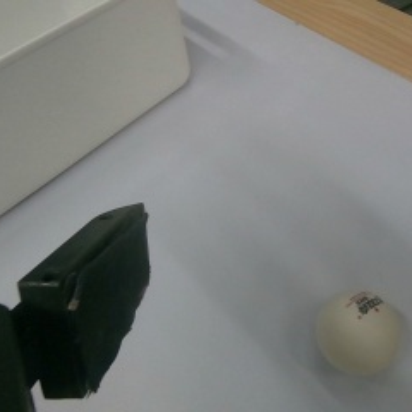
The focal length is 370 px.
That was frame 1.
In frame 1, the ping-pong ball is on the right.
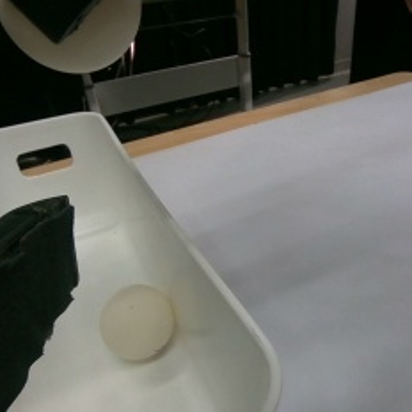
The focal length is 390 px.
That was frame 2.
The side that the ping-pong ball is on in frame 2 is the left.
